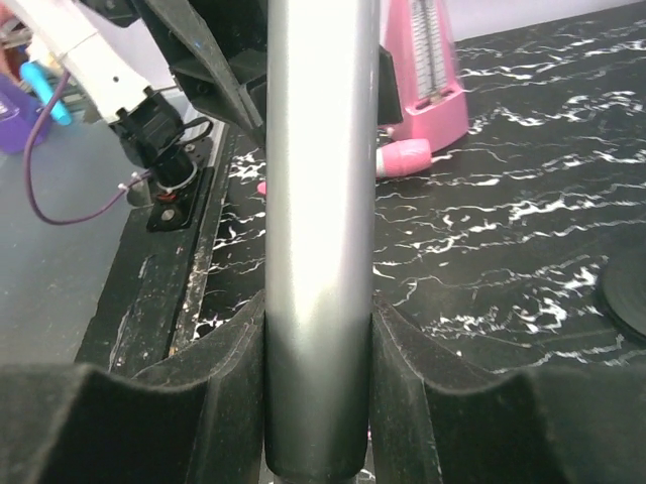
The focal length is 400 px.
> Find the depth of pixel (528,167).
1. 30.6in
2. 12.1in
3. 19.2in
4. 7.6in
3
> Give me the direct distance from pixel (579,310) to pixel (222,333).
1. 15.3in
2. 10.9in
1
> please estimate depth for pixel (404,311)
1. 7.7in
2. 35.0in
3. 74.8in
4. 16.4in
4
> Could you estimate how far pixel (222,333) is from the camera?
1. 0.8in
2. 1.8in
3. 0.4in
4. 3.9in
4
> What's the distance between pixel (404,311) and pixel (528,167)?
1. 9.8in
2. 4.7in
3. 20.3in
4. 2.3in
1
